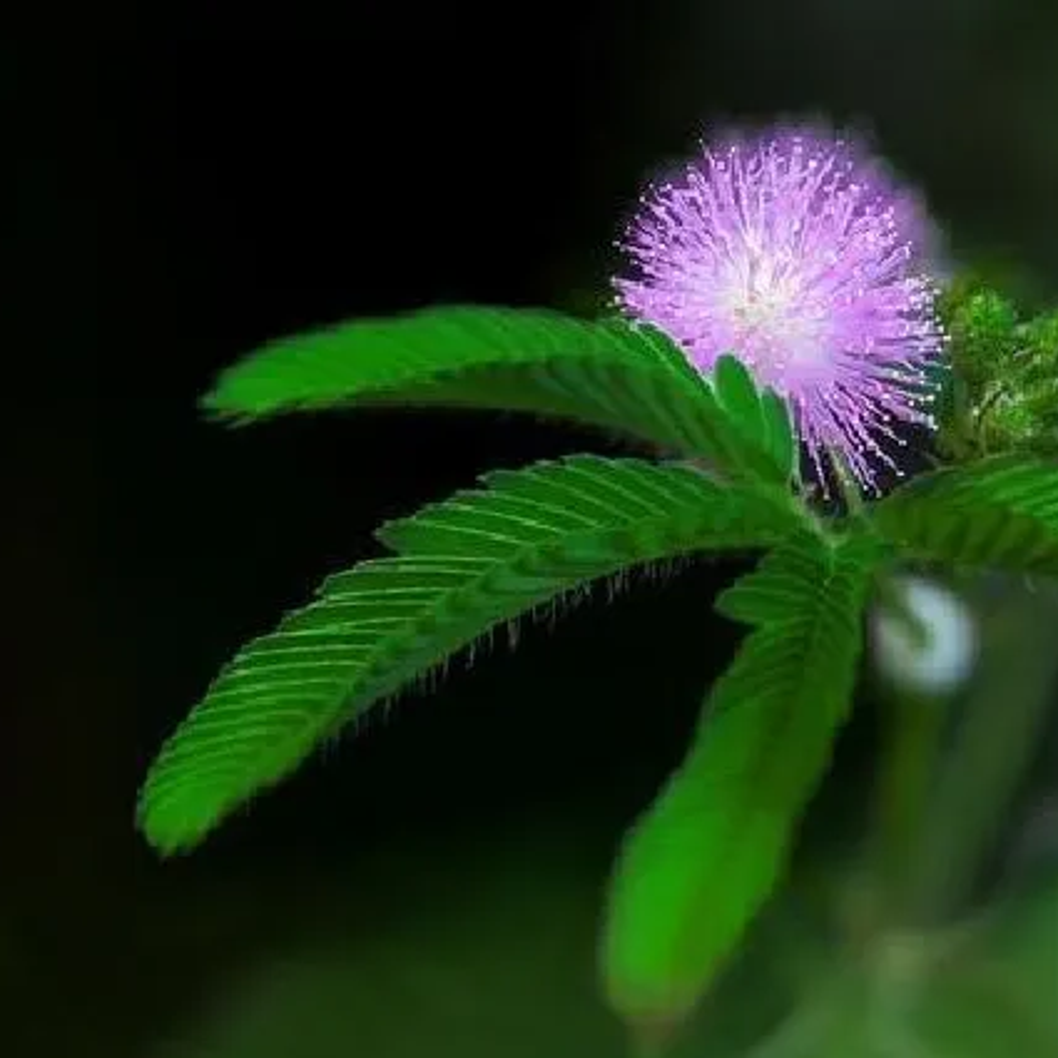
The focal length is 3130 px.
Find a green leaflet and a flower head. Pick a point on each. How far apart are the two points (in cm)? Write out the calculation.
Green leaflet: pixel (434, 611), depth ≈ 16.6 cm
Flower head: pixel (795, 285), depth ≈ 17.7 cm
Difference across the image ≈ 2.7 cm
Depth difference = 17.7 − 16.6 = 1.1 cm
Straight-line distance = √(difference across the image² + depth difference²) = √(2.7² + 1.1²) = 2.9 cm
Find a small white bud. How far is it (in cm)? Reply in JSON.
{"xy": [932, 648], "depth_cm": 20.2}
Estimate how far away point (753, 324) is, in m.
0.176
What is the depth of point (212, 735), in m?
0.169
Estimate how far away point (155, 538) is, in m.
0.237
